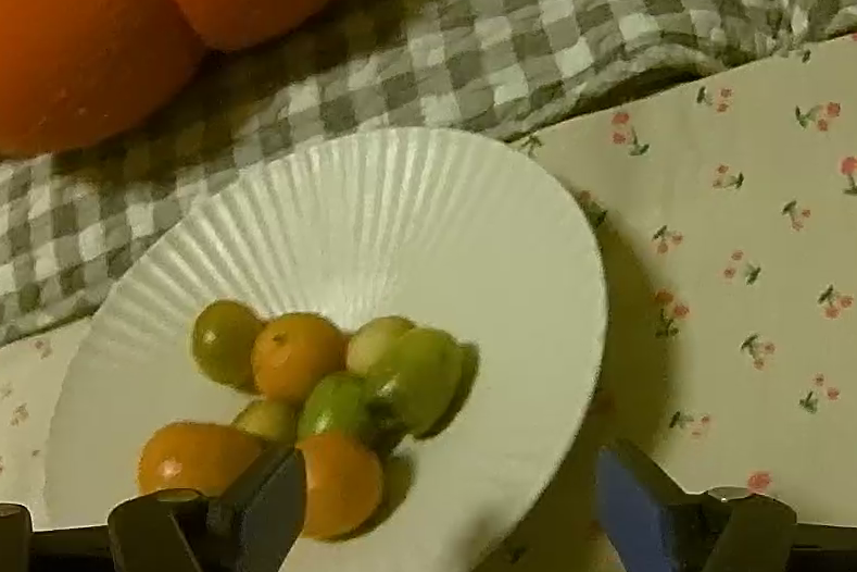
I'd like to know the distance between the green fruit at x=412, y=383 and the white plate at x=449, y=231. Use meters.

0.070 m

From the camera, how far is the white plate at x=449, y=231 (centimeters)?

29.7 cm

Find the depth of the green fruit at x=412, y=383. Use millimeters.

247 mm

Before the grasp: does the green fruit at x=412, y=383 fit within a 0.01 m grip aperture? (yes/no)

no

